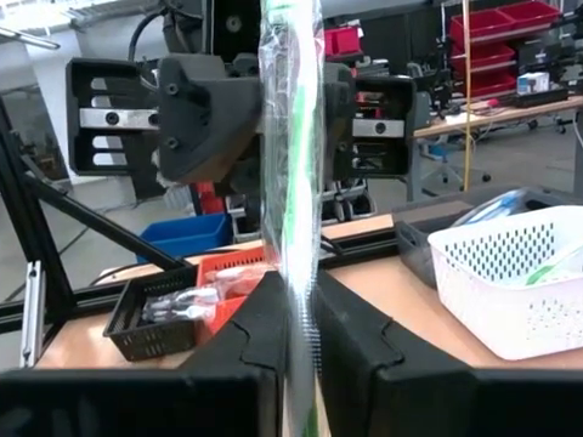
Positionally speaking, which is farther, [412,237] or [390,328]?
[412,237]

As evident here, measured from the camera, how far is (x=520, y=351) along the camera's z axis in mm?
381

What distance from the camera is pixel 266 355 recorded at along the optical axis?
0.199 ft

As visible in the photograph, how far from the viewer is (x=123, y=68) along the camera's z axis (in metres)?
0.187

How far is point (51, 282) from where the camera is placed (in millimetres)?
563

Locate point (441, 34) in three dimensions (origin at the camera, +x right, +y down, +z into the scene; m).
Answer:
(1.520, -1.881, 4.136)

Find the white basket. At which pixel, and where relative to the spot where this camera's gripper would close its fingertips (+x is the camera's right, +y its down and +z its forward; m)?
(545, 291), offset (0.216, 0.044, 0.244)

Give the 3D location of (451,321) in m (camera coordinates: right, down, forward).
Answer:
(0.179, 0.116, 0.459)

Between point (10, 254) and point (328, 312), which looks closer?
point (328, 312)

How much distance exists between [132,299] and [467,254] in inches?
17.79

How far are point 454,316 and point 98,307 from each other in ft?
1.667

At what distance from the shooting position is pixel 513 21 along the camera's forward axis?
3.710 meters

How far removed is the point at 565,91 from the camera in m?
2.319

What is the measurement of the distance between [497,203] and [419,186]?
2.131m

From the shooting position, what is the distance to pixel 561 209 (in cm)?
50.0

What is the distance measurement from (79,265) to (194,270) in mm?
2871

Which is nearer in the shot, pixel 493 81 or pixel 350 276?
pixel 350 276

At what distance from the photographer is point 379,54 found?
163.96 inches
